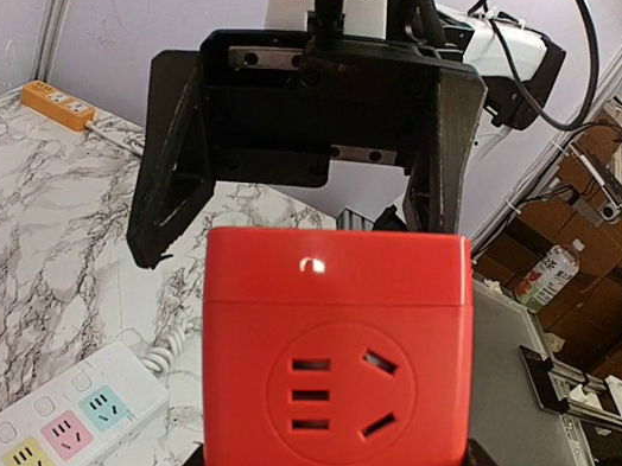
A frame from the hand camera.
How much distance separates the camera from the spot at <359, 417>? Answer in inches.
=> About 3.0in.
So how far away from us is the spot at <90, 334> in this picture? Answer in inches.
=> 14.2in, roughly.
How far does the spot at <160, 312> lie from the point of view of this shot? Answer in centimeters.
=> The spot at <160, 312> sits about 42.9cm away.
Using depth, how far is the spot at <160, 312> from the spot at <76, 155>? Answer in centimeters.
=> Straight line: 32.0cm.
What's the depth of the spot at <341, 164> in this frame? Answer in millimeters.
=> It's roughly 779mm from the lens.
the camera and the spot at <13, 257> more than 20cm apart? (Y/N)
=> Y.
